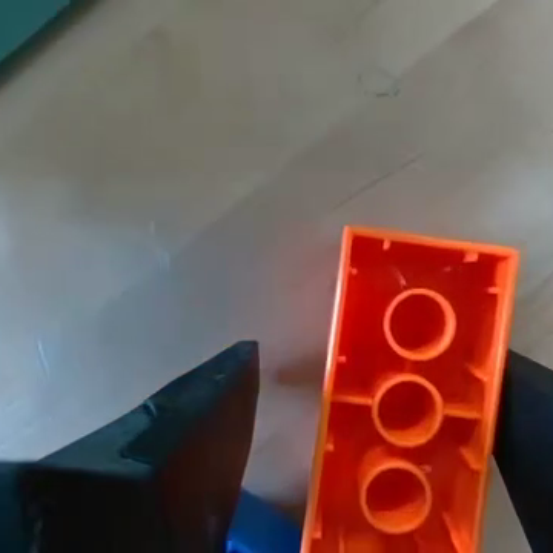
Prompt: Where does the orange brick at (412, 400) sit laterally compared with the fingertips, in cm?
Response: 0.5 to the right

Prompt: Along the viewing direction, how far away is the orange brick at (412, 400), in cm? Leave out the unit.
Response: 9.2

